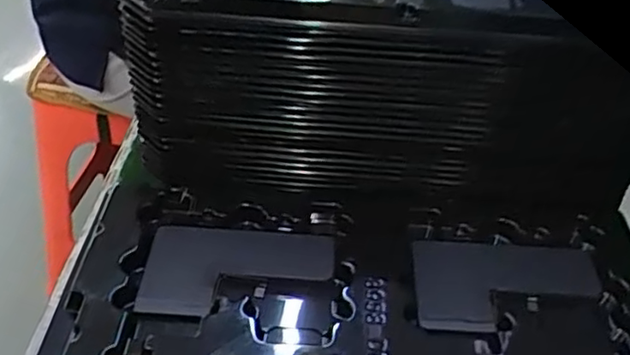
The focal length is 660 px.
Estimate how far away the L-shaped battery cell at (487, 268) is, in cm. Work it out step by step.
Edges: (415, 283), (600, 293)
Physical span ≈ 9.5 cm
Span in the image = √((600 − 415)² + (293 − 283)²) = 185 px
Depth = focal length × physical span / span in the image = 660 × 9.5 / 185 = 33.9 cm
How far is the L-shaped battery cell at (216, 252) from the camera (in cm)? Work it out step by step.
Edges: (145, 264), (332, 276)
Physical span ≈ 9.5 cm
Span in the image = √((332 − 145)² + (276 − 264)²) = 187 px
Depth = focal length × physical span / span in the image = 660 × 9.5 / 187 = 33.5 cm
